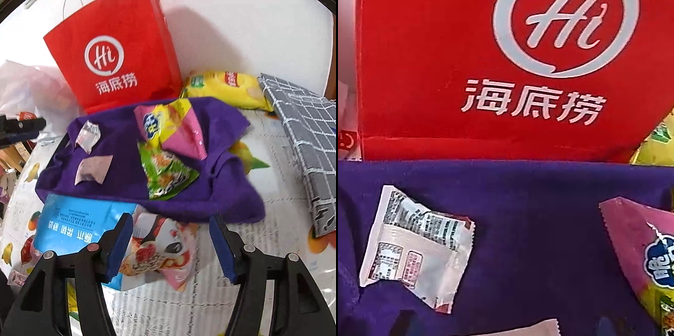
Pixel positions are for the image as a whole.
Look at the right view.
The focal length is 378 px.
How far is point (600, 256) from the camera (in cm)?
29.1
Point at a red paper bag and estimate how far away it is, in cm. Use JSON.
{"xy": [549, 11], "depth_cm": 17.7}
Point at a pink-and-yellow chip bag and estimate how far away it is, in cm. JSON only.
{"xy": [666, 257], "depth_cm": 24.2}
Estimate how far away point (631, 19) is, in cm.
18.7
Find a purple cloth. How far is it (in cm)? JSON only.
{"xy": [537, 226], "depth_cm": 28.9}
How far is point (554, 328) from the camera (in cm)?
24.0
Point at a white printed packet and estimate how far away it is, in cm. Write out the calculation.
Location: (417, 247)
Edges: (369, 233), (466, 266)
Span in pixels = sqrt((466 - 369)^2 + (266 - 233)^2) = 102 px
Real span: about 6.6 cm
Depth = focal length * real span / span in pixels = 378 * 6.6 / 102 = 24.5 cm
